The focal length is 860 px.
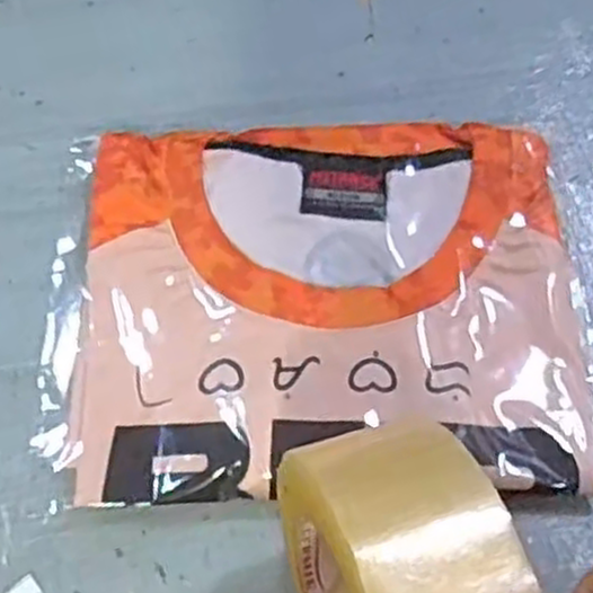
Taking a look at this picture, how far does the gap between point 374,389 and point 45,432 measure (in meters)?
0.15

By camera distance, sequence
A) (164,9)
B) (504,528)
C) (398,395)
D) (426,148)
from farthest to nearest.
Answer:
(164,9) > (426,148) > (398,395) > (504,528)

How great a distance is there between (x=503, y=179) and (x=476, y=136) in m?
0.03

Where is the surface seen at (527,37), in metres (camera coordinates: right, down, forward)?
(0.131, -0.146, 0.490)

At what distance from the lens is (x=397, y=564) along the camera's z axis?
234mm

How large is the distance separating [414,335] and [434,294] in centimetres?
2.3

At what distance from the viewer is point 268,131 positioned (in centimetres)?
43.7

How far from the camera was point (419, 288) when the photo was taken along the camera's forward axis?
0.40 meters

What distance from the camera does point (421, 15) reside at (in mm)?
500

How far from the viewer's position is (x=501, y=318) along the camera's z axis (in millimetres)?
387

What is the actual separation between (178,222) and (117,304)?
49mm

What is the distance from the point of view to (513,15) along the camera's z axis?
499mm

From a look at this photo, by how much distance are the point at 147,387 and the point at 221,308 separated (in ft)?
0.16

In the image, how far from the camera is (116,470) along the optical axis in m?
0.37

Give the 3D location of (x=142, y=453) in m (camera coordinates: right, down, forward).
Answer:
(-0.065, 0.067, 0.368)

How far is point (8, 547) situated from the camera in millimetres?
364

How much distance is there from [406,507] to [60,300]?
224 millimetres

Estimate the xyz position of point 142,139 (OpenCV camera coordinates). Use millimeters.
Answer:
(-76, -78, 436)

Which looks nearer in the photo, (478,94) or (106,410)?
(106,410)

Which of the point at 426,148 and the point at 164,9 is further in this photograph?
the point at 164,9

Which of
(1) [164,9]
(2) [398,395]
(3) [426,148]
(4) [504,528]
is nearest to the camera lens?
(4) [504,528]

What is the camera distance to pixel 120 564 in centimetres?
36.1

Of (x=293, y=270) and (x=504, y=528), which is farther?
(x=293, y=270)
